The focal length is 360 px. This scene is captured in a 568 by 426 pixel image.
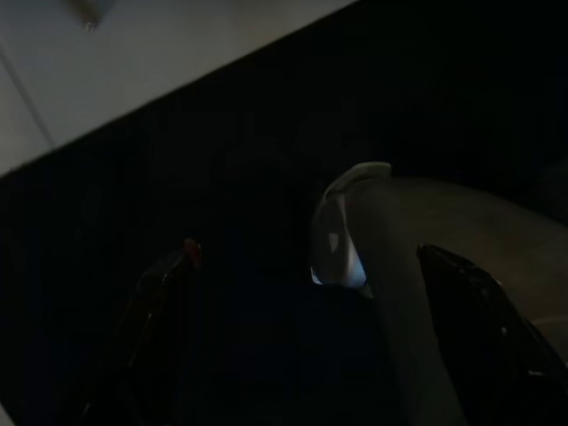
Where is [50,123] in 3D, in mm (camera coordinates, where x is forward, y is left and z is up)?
(542, 356, 136)

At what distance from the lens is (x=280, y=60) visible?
530mm

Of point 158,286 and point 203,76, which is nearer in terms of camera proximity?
point 158,286

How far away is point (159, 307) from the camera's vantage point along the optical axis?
0.254ft

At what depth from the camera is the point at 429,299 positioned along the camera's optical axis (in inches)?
4.12

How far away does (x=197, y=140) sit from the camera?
0.541m

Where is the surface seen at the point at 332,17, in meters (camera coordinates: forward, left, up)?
(0.531, -0.072, 0.290)

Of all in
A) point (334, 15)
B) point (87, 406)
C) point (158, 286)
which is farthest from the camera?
point (334, 15)

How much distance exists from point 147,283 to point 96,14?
491 mm

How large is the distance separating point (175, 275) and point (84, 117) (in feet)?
1.826

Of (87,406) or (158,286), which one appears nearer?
(87,406)

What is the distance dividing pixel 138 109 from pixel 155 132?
0.047 meters

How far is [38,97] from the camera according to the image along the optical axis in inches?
21.19

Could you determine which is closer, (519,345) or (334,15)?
(519,345)

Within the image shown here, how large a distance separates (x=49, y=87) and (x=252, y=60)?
31.1 cm

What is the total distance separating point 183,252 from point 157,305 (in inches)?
0.88

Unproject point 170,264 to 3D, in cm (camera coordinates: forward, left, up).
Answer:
(9.1, 2.9, -1.3)

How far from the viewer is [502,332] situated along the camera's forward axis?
0.232ft

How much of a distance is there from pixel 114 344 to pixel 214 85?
20.06 inches

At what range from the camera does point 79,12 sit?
1.400 feet

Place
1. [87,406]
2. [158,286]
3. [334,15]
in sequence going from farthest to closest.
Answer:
[334,15] > [158,286] > [87,406]

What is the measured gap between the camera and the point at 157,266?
0.297ft

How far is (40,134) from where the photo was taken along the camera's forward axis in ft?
1.785
